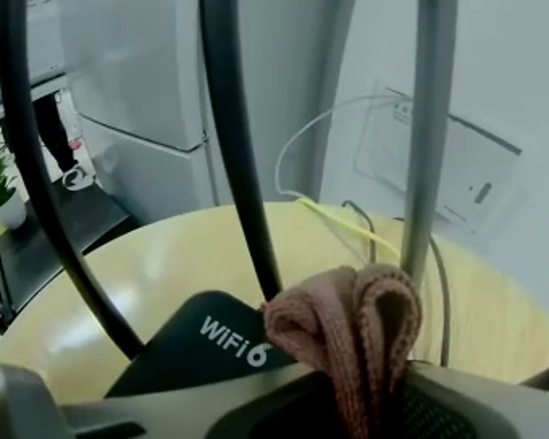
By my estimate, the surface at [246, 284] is 22 centimeters from the camera.
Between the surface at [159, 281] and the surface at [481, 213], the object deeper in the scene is the surface at [481, 213].
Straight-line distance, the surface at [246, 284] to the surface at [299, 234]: 8 centimeters.
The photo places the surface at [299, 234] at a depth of 26 centimeters.
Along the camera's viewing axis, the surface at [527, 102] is 24 centimeters out.
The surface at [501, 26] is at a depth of 22 centimeters.
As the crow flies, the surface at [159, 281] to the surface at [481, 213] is 52 centimeters.
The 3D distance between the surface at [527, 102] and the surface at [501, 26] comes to 14 centimeters.
